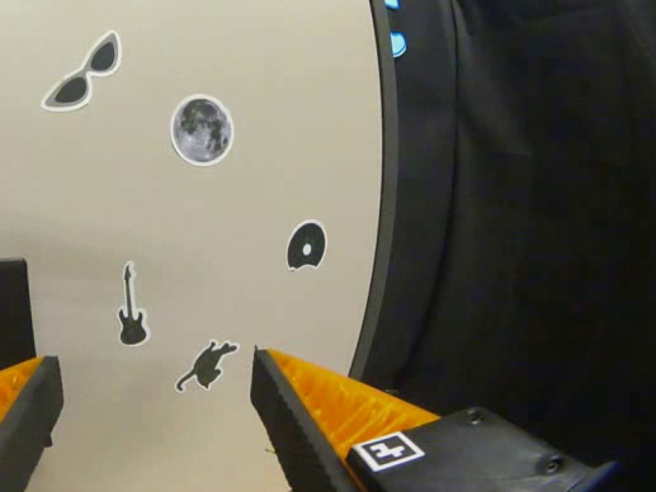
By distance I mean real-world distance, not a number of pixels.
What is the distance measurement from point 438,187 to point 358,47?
82.6 centimetres

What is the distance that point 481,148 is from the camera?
1.060 m

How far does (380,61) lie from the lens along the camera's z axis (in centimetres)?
35.5

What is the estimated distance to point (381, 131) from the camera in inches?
14.49

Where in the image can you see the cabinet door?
(155, 220)

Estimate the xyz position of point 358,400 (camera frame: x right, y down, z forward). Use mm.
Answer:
(13, 52, 120)

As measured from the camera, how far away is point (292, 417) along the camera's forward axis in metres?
0.115

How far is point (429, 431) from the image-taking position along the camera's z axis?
0.093 metres

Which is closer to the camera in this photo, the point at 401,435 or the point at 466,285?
the point at 401,435

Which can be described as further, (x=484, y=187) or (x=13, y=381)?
(x=484, y=187)

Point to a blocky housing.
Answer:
(472, 473)

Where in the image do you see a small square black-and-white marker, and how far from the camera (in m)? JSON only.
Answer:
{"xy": [388, 450], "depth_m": 0.086}

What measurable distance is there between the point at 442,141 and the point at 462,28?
1.259 feet

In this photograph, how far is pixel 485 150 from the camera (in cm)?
105.0

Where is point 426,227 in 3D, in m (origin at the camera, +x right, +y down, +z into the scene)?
(0.277, -0.047, 1.133)

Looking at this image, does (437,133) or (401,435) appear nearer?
(401,435)

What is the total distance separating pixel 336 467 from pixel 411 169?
40.91 inches

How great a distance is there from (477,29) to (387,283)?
0.828 metres

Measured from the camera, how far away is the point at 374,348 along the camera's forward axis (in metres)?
1.187

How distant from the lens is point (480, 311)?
1089mm
